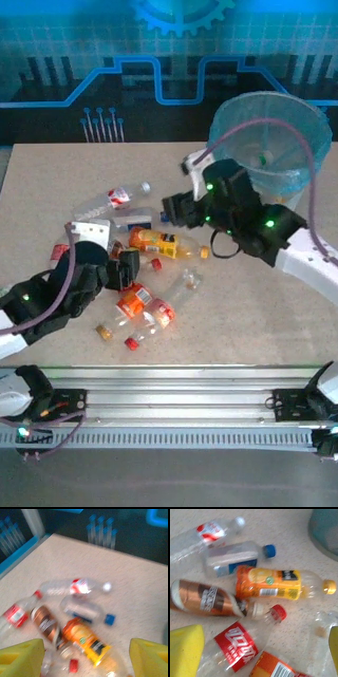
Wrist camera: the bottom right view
> You're looking through the wrist camera. How would you move to aim straight at the red-labelled bottle at (233, 646) in centimeters? Leave out the unit. Count right and down as positive.
-4.6, 13.2
> From the jaws, how far left or right is the orange-labelled bottle at (274, 583) in centimeters? Leave out the unit. Count right as positive.
1.6
> Is the gripper going to be short of the blue-capped bottle at (233, 557) even after moving 61 cm in the direction it points?
No.
